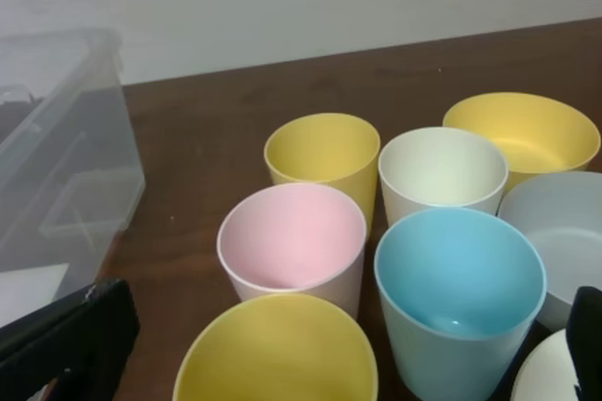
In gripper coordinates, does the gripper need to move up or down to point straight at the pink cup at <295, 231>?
Down
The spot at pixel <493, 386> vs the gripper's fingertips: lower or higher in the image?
Lower
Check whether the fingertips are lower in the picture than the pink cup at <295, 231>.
Yes
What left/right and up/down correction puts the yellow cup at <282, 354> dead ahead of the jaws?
3.0 centimetres to the left; 10.2 centimetres down
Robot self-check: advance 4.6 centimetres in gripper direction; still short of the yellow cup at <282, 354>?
Yes
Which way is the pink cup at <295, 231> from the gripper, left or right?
Left
